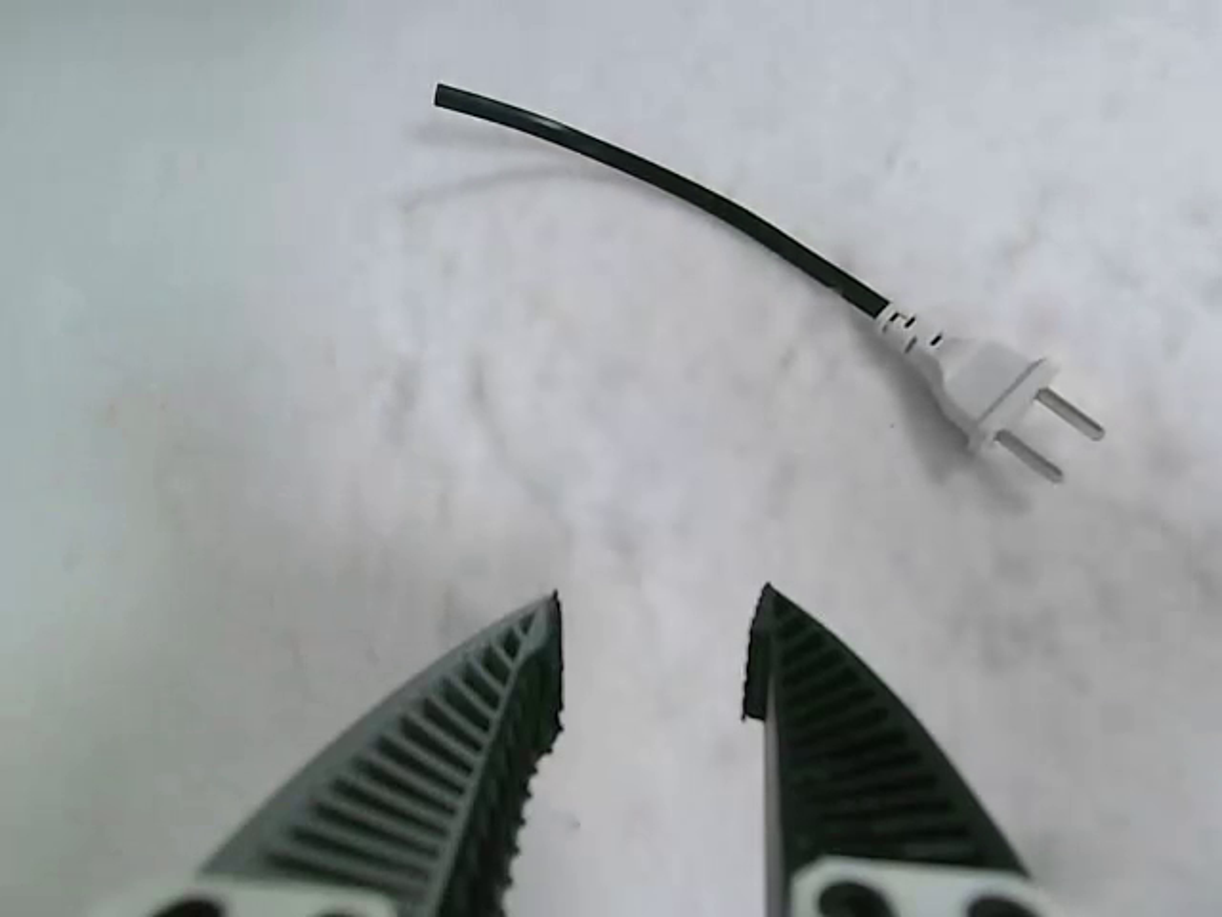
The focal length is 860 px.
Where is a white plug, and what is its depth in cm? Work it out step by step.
Pixel: (986, 383)
Edge pixels: (966, 436), (1001, 345)
Size in pixels = √((1001 − 966)² + (436 − 345)²) = 97 px
Real size ≈ 2.1 cm
Depth = focal length × real size ÷ size in pixels = 860 × 2.1 ÷ 97 = 18.6 cm
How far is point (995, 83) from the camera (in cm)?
22.0
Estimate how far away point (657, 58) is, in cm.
23.7
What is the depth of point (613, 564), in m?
0.195
